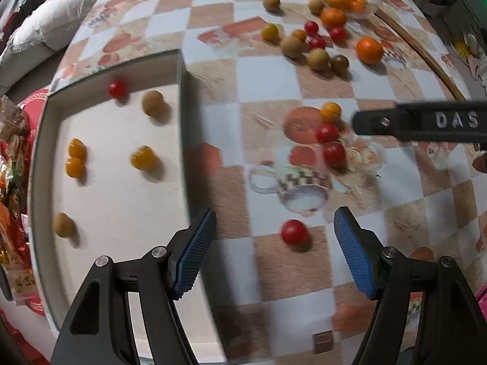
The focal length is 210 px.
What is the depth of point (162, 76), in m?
0.202
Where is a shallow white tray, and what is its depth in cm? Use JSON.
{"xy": [125, 210], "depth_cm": 15.5}
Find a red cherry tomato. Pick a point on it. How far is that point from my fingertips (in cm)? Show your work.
Where the fingertips would meet: at (274, 209), depth ≈ 13.1 cm
Red cherry tomato: at (294, 234), depth ≈ 15.9 cm
Ahead = object depth - fingertip depth = 15.9 - 13.1 = 2.8 cm
Right of the fingertips ≈ 1.6 cm
Down from the fingertips ≈ 2.8 cm
Distance = sqrt(ahead^2 + right^2 + down^2) = sqrt(2.8^2 + 1.6^2 + 2.8^2) = 4.3 cm
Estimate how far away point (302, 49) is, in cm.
22.3
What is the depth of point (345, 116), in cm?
21.7
